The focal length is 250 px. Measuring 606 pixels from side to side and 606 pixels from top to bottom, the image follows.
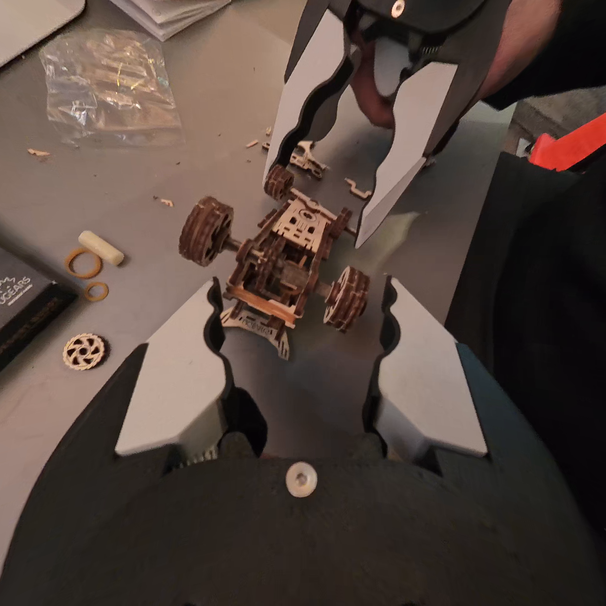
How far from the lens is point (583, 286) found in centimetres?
16.3

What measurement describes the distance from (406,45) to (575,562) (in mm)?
213

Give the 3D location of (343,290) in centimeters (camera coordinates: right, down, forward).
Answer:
(1.9, -0.6, 12.1)

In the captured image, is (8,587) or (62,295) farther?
(62,295)

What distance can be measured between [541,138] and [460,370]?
1.919m

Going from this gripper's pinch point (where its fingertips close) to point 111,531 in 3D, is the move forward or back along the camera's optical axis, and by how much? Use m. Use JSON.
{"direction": "back", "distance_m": 0.109}

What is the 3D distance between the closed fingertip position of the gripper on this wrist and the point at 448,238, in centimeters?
16.3

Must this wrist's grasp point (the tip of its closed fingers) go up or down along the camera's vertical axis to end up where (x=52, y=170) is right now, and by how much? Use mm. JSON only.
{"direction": "up", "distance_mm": 77}

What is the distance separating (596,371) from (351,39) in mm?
250

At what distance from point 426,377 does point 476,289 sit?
193 millimetres

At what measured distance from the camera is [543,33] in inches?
6.31

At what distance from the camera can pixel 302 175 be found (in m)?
0.218

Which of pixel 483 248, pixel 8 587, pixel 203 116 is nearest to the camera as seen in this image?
pixel 8 587

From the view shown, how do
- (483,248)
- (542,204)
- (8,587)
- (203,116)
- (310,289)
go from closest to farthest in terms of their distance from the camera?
(8,587), (310,289), (203,116), (483,248), (542,204)

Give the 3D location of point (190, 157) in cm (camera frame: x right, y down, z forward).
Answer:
(-8.9, -11.6, 20.1)

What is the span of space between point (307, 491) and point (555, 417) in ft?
0.713

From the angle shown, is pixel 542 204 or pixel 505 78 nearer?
pixel 505 78

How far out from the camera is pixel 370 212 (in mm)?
161

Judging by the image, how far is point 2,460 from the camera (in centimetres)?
13.5

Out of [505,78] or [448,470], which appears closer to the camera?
[448,470]

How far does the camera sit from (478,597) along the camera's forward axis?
0.120 feet

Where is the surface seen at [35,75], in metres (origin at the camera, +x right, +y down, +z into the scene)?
(-0.202, -0.172, 0.192)

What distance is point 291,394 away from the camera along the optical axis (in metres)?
0.173

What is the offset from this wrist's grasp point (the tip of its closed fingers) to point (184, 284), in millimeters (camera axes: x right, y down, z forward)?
(-82, 3, 25)

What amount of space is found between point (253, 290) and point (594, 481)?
246mm

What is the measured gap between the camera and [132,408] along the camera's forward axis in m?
0.066

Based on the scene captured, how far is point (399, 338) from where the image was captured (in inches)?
3.48
